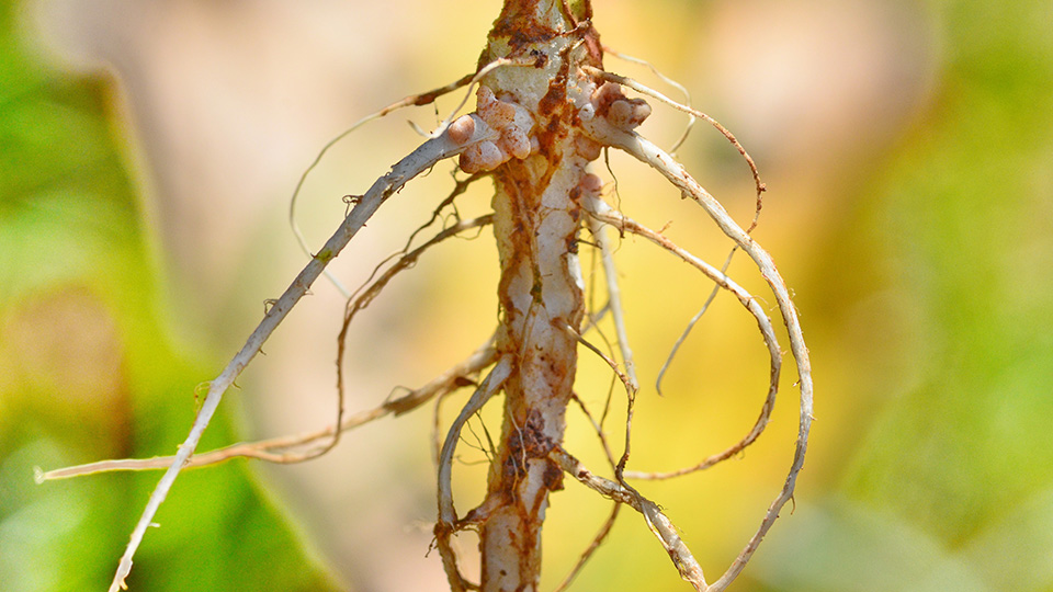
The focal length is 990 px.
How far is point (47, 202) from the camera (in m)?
0.129
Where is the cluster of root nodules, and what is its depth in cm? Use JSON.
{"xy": [500, 124], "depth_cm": 8.3}
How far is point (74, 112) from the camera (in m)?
0.134
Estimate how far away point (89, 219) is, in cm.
13.2
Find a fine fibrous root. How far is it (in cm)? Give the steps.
Pixel: (307, 437)
Edges: (37, 480), (495, 359)
Apparent size = sqrt((495 - 37)**2 + (480 - 359)**2) = 474 px
Physical size ~ 4.8 cm
Depth = focal length * physical size / apparent size = 990 * 4.8 / 474 = 10.0 cm
